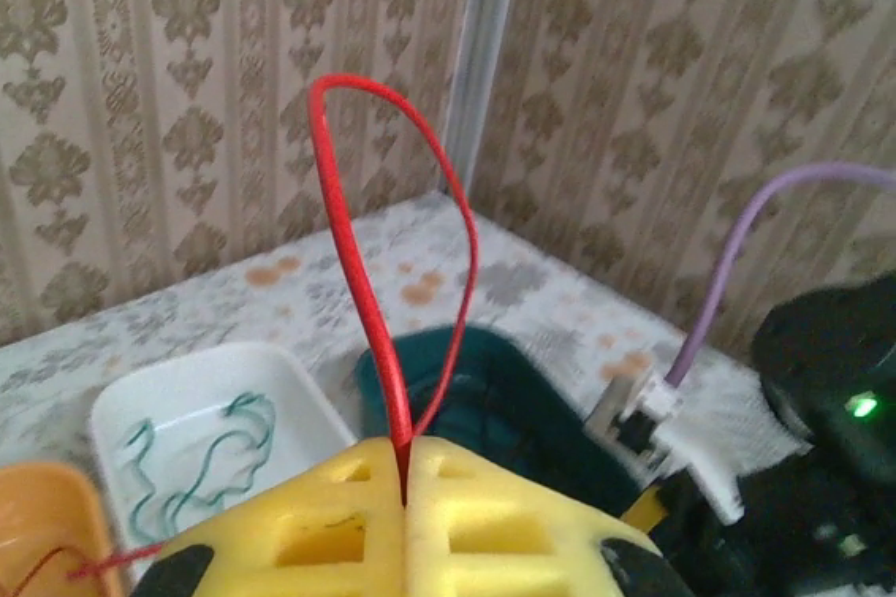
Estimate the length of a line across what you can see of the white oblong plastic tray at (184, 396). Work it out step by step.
Physical span ≈ 16.4 cm
Edge pixels: (103, 477), (309, 378)
Span in pixels = √((309 − 103)² + (477 − 378)²) = 229 px
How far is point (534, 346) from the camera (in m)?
0.675
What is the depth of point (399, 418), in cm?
9.0
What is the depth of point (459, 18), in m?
0.841
